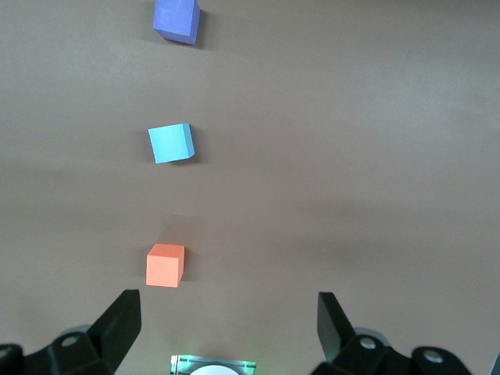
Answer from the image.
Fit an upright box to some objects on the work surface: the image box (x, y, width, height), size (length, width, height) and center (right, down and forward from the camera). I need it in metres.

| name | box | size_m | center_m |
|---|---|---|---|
| orange cube | [146, 244, 38, 44] | [0.068, 0.066, 0.055] | [-0.165, 0.152, 0.606] |

